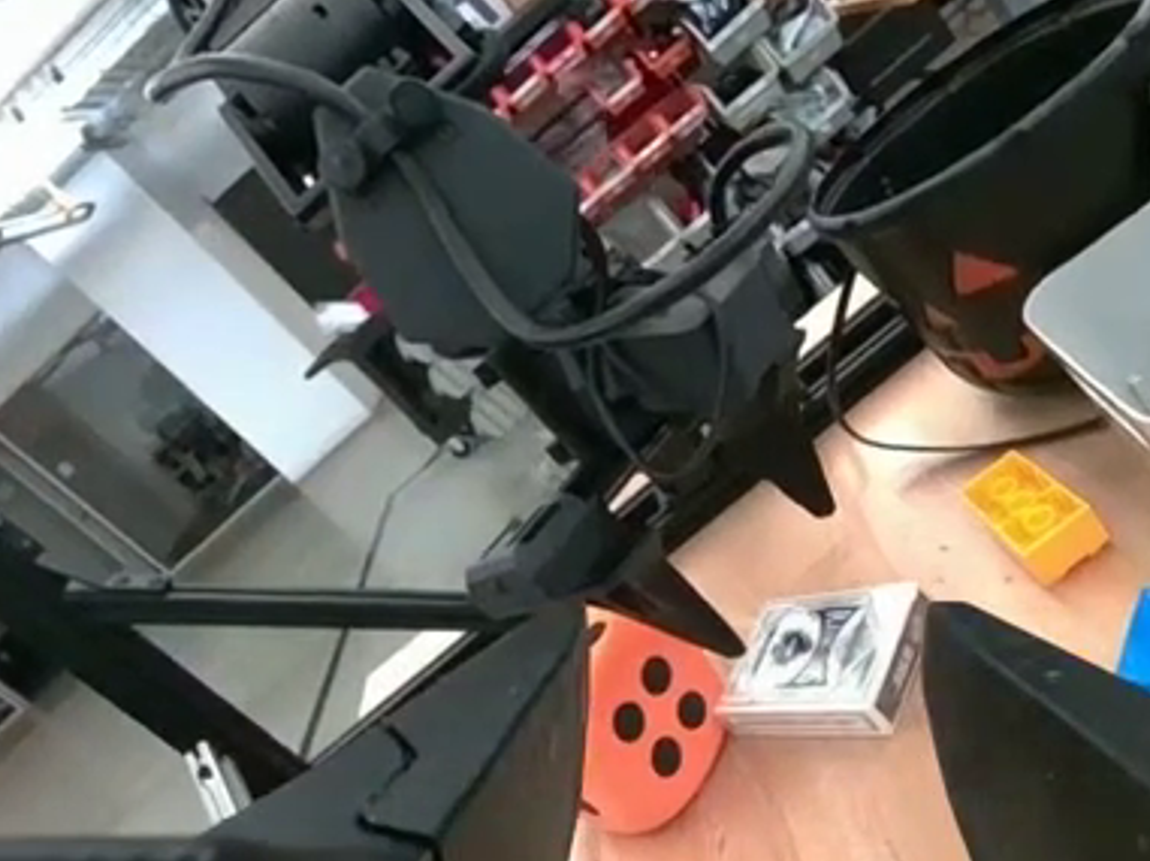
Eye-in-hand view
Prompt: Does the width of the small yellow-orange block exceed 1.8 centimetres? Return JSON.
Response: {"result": true}

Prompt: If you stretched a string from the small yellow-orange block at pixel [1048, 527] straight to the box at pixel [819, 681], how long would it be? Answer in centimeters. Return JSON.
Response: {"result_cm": 11}

